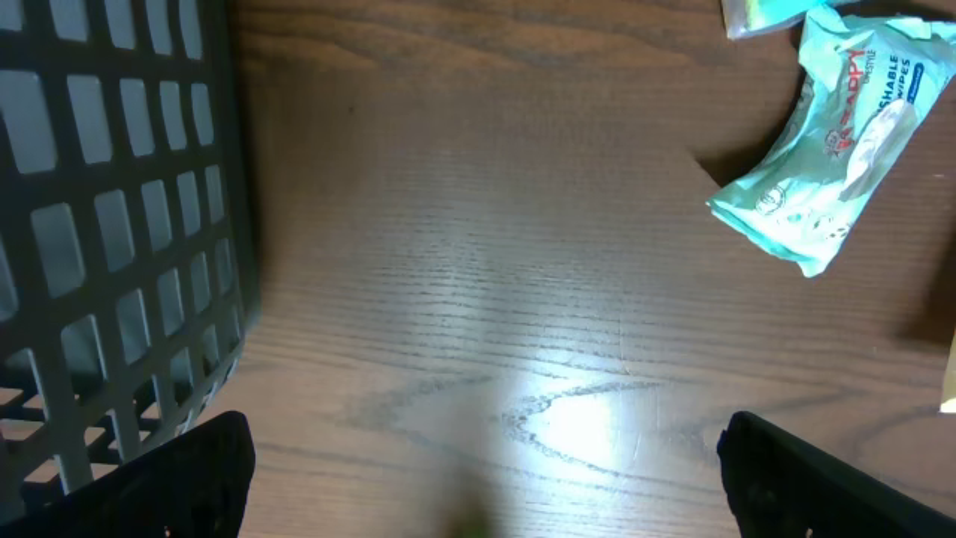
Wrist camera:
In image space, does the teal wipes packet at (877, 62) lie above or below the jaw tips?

above

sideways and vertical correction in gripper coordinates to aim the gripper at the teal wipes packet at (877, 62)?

right by 6.4 inches, up by 2.4 inches

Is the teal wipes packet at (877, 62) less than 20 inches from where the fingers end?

yep

